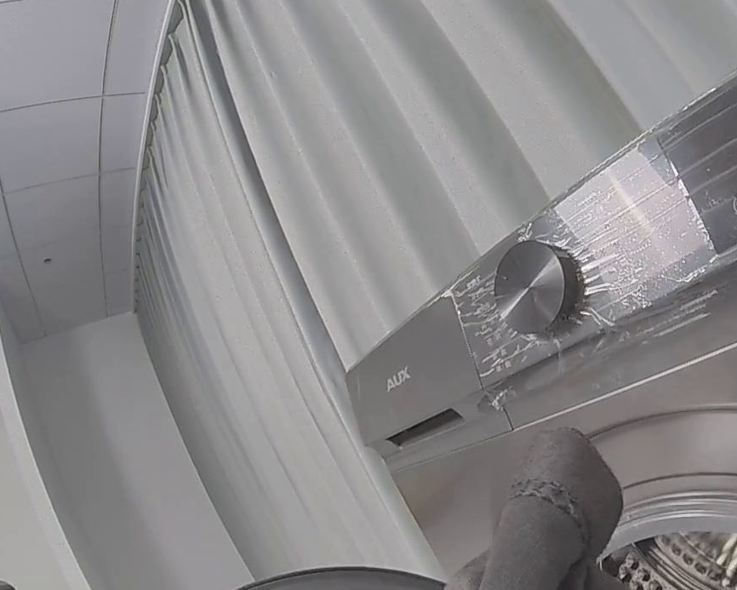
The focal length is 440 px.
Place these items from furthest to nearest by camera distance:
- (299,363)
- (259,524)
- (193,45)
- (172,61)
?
(259,524) > (172,61) > (193,45) > (299,363)

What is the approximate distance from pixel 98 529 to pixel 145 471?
2.121 ft

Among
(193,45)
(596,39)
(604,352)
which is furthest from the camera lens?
(193,45)

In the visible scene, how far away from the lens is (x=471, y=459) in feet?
1.175

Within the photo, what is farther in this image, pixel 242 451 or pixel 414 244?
pixel 242 451

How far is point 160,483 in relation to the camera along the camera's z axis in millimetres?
3609

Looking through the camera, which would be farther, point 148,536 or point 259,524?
point 148,536

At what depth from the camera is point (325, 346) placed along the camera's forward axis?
1352 mm

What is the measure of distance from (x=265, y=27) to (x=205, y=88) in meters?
0.525

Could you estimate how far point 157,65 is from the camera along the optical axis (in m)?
2.278

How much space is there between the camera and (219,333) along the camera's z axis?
2.160 meters

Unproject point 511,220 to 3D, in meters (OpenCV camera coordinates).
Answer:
(0.257, -0.145, 0.792)

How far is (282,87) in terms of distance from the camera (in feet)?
4.256

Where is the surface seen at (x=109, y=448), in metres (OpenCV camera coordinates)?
(-2.340, 1.216, 3.615)

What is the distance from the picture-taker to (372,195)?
103.3 cm

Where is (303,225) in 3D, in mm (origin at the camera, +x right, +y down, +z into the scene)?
(-188, -200, 1308)

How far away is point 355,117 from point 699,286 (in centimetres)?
99.2

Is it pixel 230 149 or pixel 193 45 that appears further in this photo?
pixel 193 45

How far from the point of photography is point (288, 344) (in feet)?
5.049

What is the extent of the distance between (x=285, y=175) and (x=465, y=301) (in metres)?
1.124

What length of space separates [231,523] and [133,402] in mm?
1458

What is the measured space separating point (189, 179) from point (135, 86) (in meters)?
0.824

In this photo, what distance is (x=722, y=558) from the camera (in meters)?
0.417
